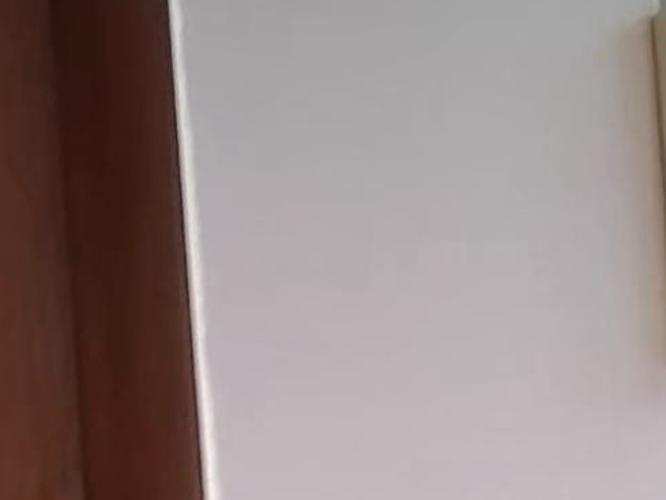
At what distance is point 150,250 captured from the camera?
191 millimetres

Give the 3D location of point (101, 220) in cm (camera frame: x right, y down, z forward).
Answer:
(-4.4, -0.6, 19.0)

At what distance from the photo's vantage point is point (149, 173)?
0.624 feet

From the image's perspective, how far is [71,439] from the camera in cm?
18.7

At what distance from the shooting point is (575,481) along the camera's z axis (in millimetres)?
277

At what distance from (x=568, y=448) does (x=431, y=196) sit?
0.307ft

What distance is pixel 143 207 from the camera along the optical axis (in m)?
0.19

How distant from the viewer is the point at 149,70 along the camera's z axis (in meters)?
0.19

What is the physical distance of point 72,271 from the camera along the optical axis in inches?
7.51

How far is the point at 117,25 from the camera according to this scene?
192 millimetres

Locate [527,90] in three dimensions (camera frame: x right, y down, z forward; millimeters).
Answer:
(57, -46, 283)

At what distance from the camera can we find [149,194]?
19.1 centimetres

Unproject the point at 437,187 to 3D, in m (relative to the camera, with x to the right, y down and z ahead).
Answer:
(0.034, -0.020, 0.320)
